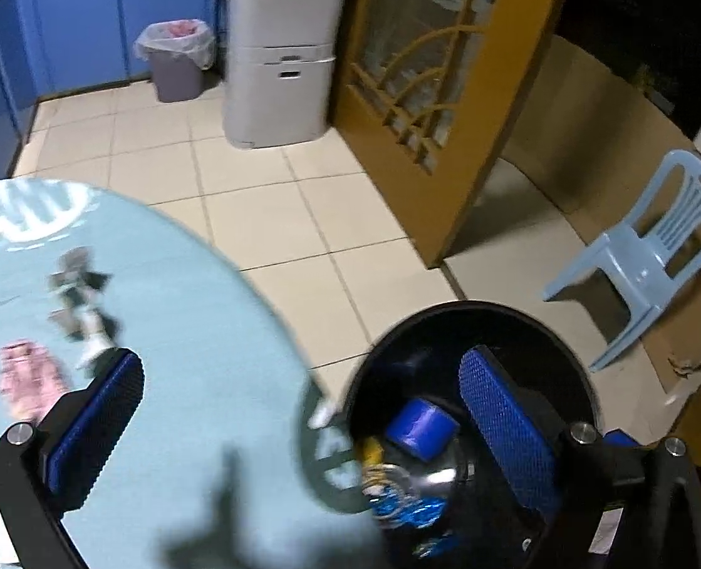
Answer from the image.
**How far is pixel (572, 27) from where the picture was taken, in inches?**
41.0 inches

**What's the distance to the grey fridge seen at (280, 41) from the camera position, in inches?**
36.9 inches

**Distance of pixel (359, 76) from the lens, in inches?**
43.2 inches

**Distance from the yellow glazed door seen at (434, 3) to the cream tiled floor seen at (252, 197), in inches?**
29.1 inches

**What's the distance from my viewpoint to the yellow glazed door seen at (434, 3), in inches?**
28.0 inches

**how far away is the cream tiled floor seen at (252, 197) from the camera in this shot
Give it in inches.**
42.7 inches

